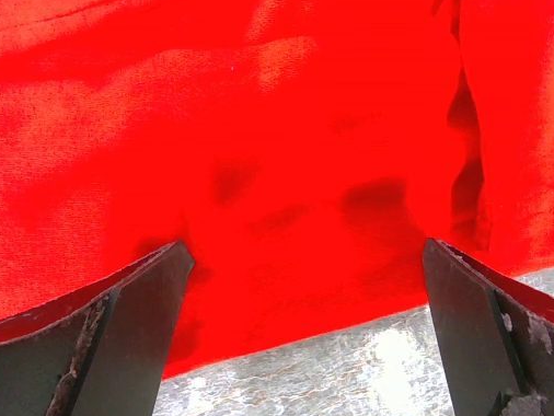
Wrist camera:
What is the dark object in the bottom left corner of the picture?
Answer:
It is one of the gripper's fingers.
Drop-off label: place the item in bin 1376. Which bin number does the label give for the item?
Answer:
Bin 1376
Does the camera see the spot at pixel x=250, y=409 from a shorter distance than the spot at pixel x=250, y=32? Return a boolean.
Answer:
false
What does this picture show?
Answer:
A bright red piece of fabric lies on a speckled grey surface, with two dark gripper fingers reaching in from the lower corners.
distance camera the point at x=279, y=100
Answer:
~141 mm
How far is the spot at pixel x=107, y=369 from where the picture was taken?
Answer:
~95 mm
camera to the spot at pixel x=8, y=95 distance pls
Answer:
~145 mm
